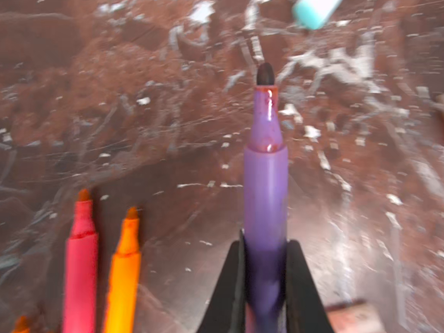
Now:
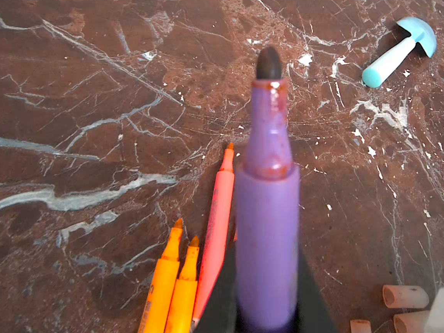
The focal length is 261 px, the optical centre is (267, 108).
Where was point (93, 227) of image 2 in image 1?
out of view
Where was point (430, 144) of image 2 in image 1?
[407, 93]
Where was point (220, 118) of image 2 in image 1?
[71, 150]
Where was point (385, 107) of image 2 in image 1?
[336, 54]
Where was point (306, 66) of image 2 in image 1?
[203, 24]
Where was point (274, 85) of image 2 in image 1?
moved
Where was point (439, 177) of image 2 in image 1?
[417, 140]
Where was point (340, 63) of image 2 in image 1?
[263, 0]
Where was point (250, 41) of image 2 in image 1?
[106, 8]
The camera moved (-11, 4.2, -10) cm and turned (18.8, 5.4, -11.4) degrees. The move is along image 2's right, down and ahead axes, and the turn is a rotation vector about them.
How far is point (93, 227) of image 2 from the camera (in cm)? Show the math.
Match in image 1: out of view, so can't triangulate
Depth: about 18.2 cm
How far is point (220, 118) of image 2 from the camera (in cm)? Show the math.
Match in image 1: (71, 150)
Lens distortion: small
With the camera's turn undone = (71, 150) rotated by (-18.8, -5.4, 11.4) degrees = (-7, 201)
Shift in x = -7 - 220 = -227 px
Pixels from centre = -7 - 267 = -274 px
Depth = (focal length * move right - pixels from centre * move ahead) / shift = (261 * (-11) - (-274) * (-10)) / (-227) = (-2871 - 2740) / (-227) = -5611 / (-227) = 24.7 cm
